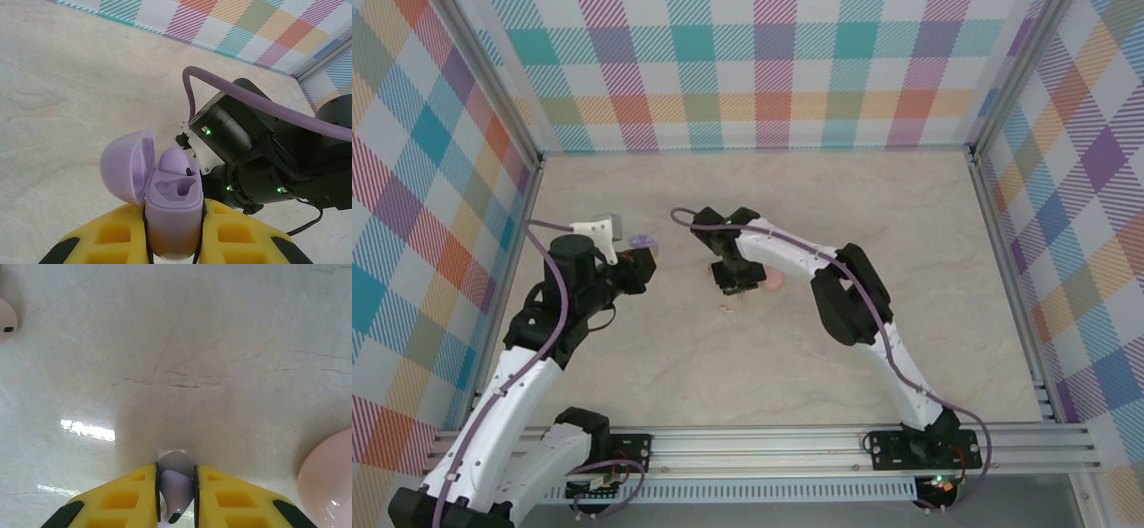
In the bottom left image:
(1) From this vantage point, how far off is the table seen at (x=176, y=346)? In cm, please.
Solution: The table seen at (x=176, y=346) sits about 7.5 centimetres away.
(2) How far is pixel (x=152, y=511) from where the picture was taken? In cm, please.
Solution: Its depth is about 6.1 centimetres.
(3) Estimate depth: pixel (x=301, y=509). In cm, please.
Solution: Roughly 10.2 centimetres from the viewpoint.
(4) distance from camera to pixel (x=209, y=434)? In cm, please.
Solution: About 8.7 centimetres from the camera.
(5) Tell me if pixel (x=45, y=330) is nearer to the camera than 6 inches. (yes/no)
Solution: yes
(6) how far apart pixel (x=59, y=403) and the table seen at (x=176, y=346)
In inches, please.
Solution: Roughly 1.9 inches in a straight line.
